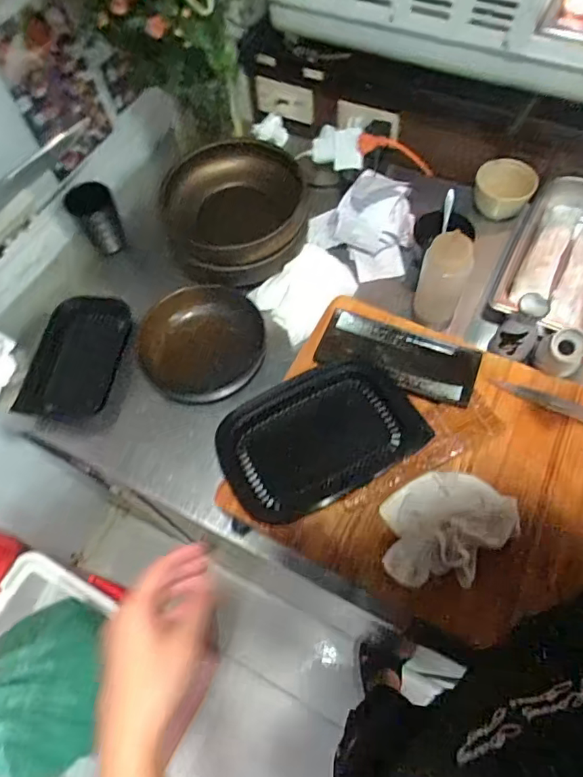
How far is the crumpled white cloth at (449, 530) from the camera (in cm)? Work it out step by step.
Opposite edges: (379, 514), (519, 514)
True size ≈ 17.0 cm
Apparent size = 519 - 379 = 140 px
Focal length ≈ 520 px
Distance = focal length * true size / apparent size = 520 * 17.0 / 140 = 63.1 cm
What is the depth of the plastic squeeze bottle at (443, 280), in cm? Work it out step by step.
Opposite edges: (460, 231), (423, 325)
True size ≈ 14.9 cm
Apparent size = sqrt((460 - 423)^2 + (325 - 231)^2) = 101 px
Distance = focal length * true size / apparent size = 520 * 14.9 / 101 = 76.7 cm
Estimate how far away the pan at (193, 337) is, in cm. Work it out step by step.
Opposite edges: (135, 344), (266, 344)
True size ≈ 20.6 cm
Apparent size = 266 - 135 = 131 px
Distance = focal length * true size / apparent size = 520 * 20.6 / 131 = 81.8 cm
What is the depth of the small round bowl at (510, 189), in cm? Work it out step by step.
Opposite edges: (473, 188), (538, 188)
True size ≈ 11.1 cm
Apparent size = 538 - 473 = 65 px
Distance = focal length * true size / apparent size = 520 * 11.1 / 65 = 88.8 cm
